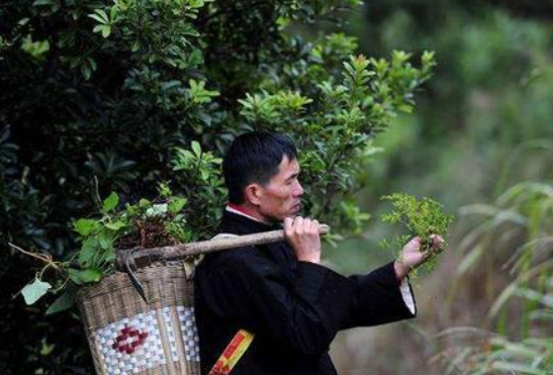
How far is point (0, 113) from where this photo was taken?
1144 cm

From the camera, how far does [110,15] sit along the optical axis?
33.2 feet

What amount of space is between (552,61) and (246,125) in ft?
53.3

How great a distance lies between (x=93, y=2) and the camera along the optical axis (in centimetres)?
1043

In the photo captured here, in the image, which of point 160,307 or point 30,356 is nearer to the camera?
point 160,307

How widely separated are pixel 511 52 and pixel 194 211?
19085 millimetres

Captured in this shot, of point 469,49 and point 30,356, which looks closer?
point 30,356

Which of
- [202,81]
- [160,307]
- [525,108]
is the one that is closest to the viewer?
[160,307]

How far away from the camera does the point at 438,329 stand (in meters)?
20.8

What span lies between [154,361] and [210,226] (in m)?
1.89

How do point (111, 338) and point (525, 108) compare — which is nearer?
point (111, 338)

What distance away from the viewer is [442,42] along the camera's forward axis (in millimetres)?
28886

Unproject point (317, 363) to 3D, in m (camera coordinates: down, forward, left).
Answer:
(0.61, 9.18, -0.14)

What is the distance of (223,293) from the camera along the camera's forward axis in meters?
8.96

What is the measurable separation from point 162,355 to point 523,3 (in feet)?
64.1

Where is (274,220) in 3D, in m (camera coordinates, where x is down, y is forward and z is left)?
(0.12, 9.44, 0.01)

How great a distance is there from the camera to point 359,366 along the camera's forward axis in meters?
23.2

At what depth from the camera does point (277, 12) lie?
12250 mm

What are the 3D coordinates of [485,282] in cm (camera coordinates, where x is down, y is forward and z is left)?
(76, 2115, -167)

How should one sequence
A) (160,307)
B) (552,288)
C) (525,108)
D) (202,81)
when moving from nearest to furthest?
(160,307), (202,81), (552,288), (525,108)

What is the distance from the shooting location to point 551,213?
13130mm

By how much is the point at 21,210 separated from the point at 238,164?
5.99 feet

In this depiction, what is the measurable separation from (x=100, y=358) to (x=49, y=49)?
280cm
